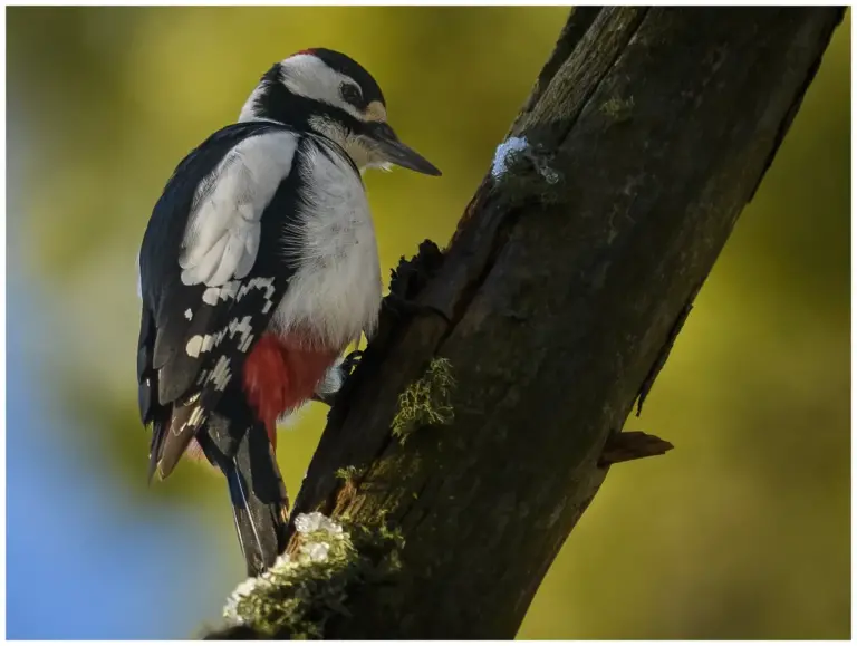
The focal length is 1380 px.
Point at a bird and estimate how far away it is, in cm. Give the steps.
Pixel: (262, 280)
Endpoints: (249, 575), (325, 48)
Size in pixels = sqrt((325 - 249)**2 + (575 - 48)**2) = 532 px
Real size ~ 20.8 cm
Distance = focal length * real size / size in pixels = 1380 * 20.8 / 532 = 54.0 cm
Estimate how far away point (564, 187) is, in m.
0.500
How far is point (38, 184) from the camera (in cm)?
58.9
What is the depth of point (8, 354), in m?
0.556
